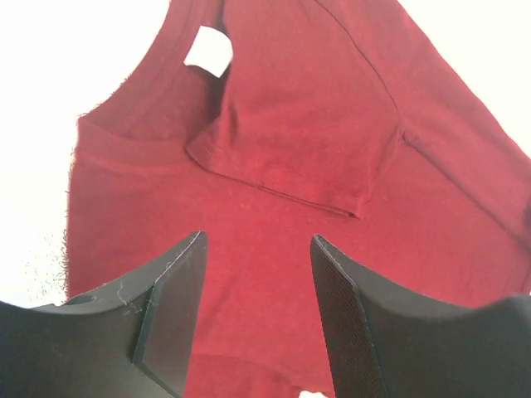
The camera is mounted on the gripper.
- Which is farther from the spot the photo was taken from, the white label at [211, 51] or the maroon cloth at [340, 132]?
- the maroon cloth
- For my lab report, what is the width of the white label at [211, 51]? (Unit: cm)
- 2.9 cm
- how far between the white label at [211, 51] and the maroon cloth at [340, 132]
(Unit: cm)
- 13.5 cm
